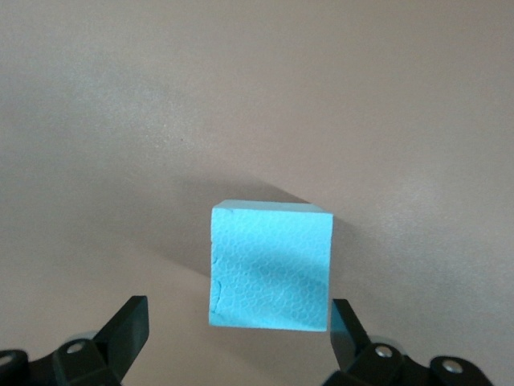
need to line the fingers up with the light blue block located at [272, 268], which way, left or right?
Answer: The answer is right.
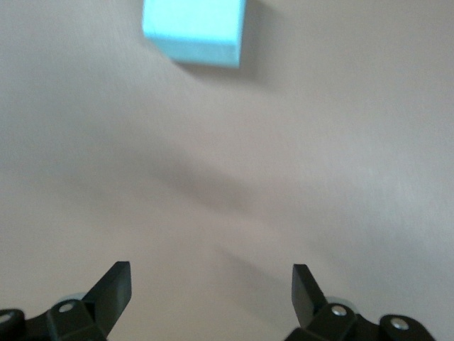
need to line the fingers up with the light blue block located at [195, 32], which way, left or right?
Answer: The answer is left.
